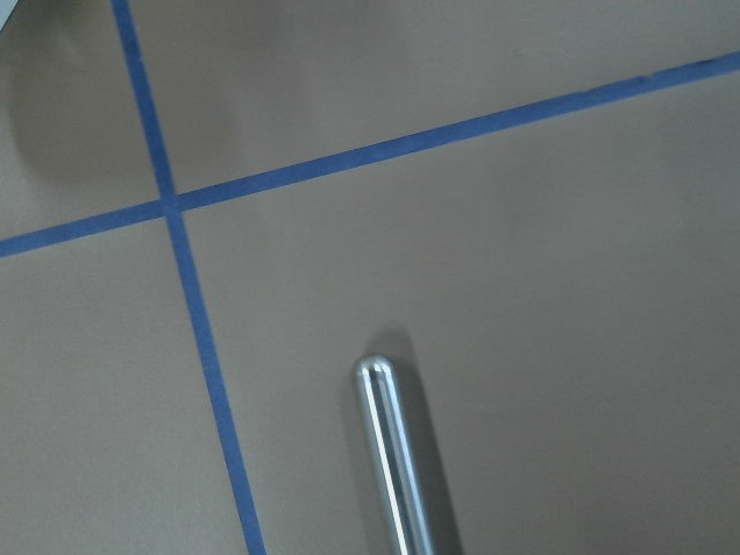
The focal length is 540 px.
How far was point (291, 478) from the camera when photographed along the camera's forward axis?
300 mm

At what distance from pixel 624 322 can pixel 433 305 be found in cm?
10.1

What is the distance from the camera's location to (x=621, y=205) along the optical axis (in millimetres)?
286

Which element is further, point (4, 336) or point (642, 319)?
point (4, 336)

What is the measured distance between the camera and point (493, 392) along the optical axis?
11.48 inches

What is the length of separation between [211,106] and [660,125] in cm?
24.2

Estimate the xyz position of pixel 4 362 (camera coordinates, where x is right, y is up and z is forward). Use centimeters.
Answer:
(-21.2, -4.9, 31.2)

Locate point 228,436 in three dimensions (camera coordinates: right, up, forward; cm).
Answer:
(-7.9, -8.9, 30.3)

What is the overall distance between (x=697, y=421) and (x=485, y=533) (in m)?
0.127

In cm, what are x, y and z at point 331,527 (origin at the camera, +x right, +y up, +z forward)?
(-2.2, -13.8, 29.8)

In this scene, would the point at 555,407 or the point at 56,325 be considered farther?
the point at 56,325

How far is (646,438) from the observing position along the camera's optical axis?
28.6 centimetres

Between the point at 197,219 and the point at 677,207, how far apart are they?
259mm

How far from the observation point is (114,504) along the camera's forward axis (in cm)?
30.8

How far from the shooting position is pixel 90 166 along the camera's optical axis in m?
0.307

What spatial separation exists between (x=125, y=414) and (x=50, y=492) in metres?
0.065

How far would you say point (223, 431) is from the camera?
0.993 feet

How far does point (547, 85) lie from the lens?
28.8 cm

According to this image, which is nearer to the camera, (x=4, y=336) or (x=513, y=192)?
(x=513, y=192)

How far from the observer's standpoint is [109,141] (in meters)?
0.306

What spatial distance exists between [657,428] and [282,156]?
0.818 feet
